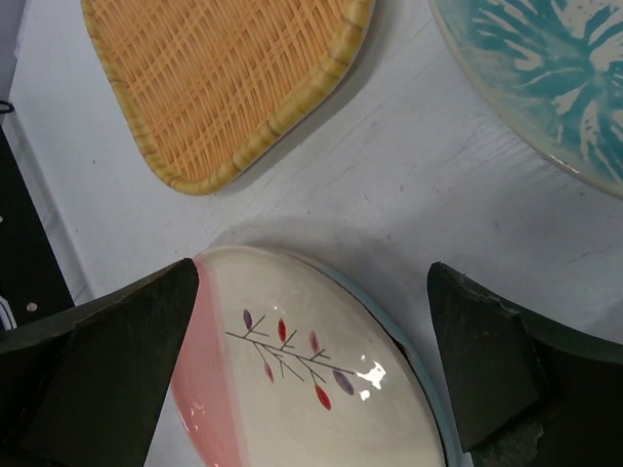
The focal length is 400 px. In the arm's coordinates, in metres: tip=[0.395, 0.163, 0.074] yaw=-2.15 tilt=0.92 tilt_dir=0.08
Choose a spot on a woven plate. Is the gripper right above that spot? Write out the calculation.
Woven plate: at (217, 62)
Going straight down, the gripper lands at: (388, 244)
Error right in the image ~ -0.102 m
Error up in the image ~ 0.091 m
Image right, in the arm's axes = (cos(yaw), sin(yaw)) = (cos(-2.15), sin(-2.15)) = (-0.547, -0.837)
Image up, in the arm's axes = (-sin(yaw), cos(yaw)) = (0.837, -0.547)
Move = error right * image right + error up * image up = -0.102 * (-0.547, -0.837) + 0.091 * (0.837, -0.547) = (0.132, 0.036) m
Target = tip + move = (0.395, 0.163) + (0.132, 0.036) = (0.527, 0.199) m
Distance to move = sqrt(0.132**2 + 0.036**2) = 0.137 m
Lined up (within 0.02 m)? 0.137 >= 0.02, so no
